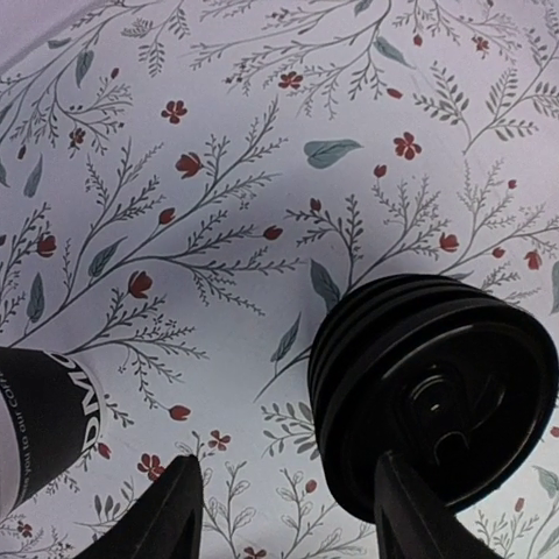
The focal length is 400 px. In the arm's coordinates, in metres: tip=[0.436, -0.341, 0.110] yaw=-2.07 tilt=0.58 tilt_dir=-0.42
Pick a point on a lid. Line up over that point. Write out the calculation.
Lid: at (466, 402)
Going straight down, the gripper lands at: (299, 401)
Gap right in the picture ≈ 0.066 m
Gap up in the picture ≈ 0.009 m
Picture right, in the arm's axes = (cos(yaw), sin(yaw)) = (cos(-2.07), sin(-2.07)) = (-0.479, -0.878)
Picture up, in the arm's axes = (-sin(yaw), cos(yaw)) = (0.878, -0.479)
Move = gap right × picture right + gap up × picture up = 0.066 × (-0.479, -0.878) + 0.009 × (0.878, -0.479) = (-0.024, -0.062) m
Target = tip + move = (0.436, -0.341) + (-0.024, -0.062) = (0.412, -0.403) m
Length of the move = √((-0.024)² + (-0.062)²) = 0.066 m
Lined up before the move (within 0.02 m)? 0.066 ≥ 0.02, so no
